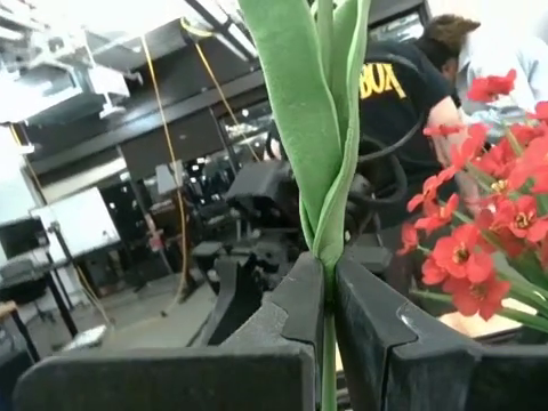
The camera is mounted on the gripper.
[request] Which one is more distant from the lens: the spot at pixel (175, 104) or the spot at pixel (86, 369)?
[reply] The more distant is the spot at pixel (175, 104).
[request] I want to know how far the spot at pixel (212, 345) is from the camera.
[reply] The camera is 0.24 m from the spot at pixel (212, 345).
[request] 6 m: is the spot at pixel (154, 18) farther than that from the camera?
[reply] No
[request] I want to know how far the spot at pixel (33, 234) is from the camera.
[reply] Estimated at 3.57 m.
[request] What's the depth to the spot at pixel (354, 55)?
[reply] Depth: 0.10 m.
